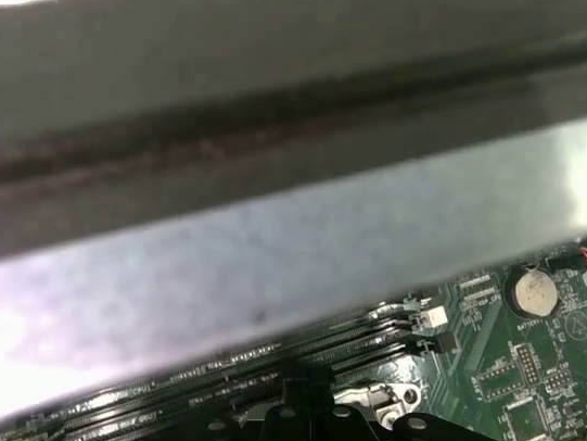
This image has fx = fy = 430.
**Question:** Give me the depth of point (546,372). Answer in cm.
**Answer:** 18.7 cm.

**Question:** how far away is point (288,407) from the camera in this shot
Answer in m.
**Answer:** 0.117 m.

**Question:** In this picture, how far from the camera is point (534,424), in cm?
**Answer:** 18.1 cm.

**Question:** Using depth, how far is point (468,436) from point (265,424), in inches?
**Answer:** 2.0 in.

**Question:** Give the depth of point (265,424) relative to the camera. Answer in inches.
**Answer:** 4.2 in.

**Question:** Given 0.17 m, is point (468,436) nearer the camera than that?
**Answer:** Yes.

